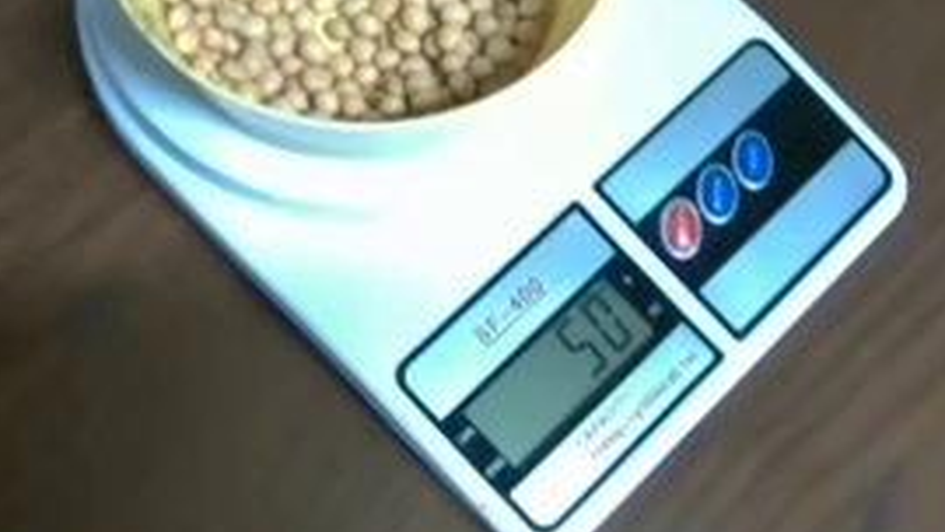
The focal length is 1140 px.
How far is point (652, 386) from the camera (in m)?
0.286
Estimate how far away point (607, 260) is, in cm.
29.2
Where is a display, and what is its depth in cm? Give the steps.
Location: (579, 355)
Edges: (490, 439), (629, 306)
Size in the image = sqrt((629 - 490)^2 + (439 - 306)^2) = 192 px
Physical size ≈ 5.0 cm
Depth = focal length * physical size / size in the image = 1140 * 5.0 / 192 = 29.7 cm
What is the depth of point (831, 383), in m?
0.305
